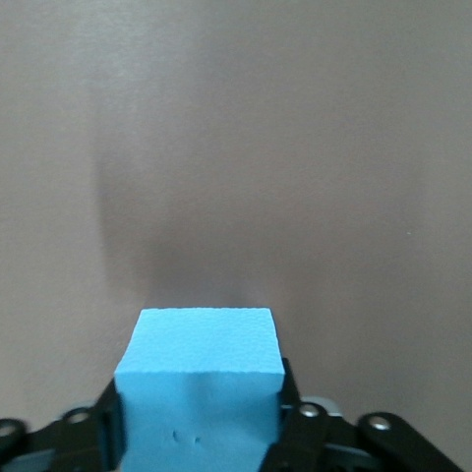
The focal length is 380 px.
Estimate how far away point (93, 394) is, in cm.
18.3
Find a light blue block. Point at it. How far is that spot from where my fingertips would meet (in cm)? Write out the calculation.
Where the fingertips would meet: pixel (205, 376), depth ≈ 16.4 cm
Light blue block: pixel (199, 374), depth ≈ 12.8 cm
Forward = object depth - fingertip depth = 12.8 - 16.4 = -3.6 cm
Right of the fingertips ≈ 0.0 cm
Down from the fingertips ≈ -1.4 cm
Total distance = √(forward² + right² + down²) = √((-3.6)² + 0.0² + (-1.4)²) = 3.9 cm
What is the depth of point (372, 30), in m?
0.160
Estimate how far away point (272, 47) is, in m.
0.160
